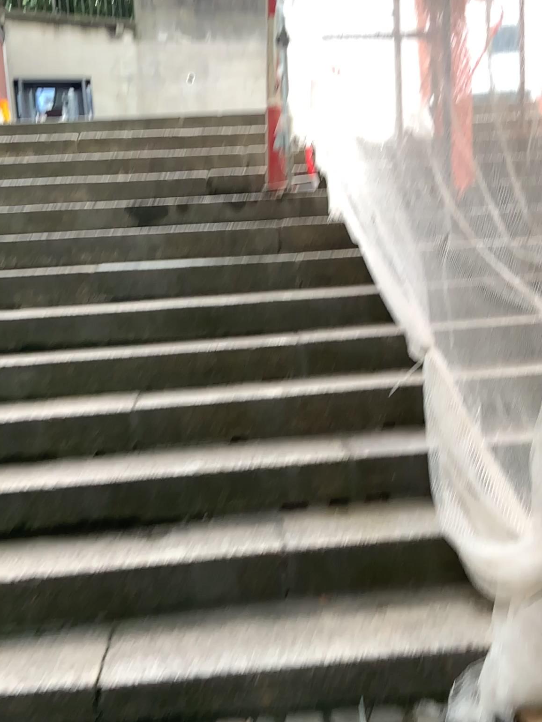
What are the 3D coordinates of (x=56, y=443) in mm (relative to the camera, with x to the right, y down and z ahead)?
(-801, 310, 2830)

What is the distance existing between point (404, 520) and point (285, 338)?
1.14 m

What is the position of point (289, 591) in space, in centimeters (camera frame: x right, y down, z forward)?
(6, 72, 233)

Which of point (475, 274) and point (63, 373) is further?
point (63, 373)

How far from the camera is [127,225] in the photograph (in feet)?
13.7

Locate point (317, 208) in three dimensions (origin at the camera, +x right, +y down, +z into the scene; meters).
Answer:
(0.27, -0.88, 4.33)

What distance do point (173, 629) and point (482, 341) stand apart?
129 cm

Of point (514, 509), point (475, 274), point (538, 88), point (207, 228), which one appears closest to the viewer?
point (538, 88)

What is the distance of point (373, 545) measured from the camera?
7.77 feet

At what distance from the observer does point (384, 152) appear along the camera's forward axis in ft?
10.7

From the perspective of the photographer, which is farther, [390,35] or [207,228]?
[207,228]

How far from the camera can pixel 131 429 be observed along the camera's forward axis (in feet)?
9.47

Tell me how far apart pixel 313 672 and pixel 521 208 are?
1359 millimetres

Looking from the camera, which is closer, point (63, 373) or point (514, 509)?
point (514, 509)

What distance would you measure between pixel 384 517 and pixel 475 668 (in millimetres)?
577

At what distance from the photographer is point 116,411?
2.96 meters

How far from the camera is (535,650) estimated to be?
185 cm

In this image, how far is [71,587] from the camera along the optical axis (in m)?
2.29

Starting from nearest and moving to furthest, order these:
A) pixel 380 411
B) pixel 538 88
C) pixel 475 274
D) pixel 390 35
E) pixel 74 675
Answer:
1. pixel 538 88
2. pixel 74 675
3. pixel 475 274
4. pixel 380 411
5. pixel 390 35

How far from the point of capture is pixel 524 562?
75.9 inches

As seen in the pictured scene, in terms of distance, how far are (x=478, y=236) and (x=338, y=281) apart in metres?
1.36

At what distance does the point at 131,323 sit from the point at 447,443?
159 cm

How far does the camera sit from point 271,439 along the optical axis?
9.07 ft
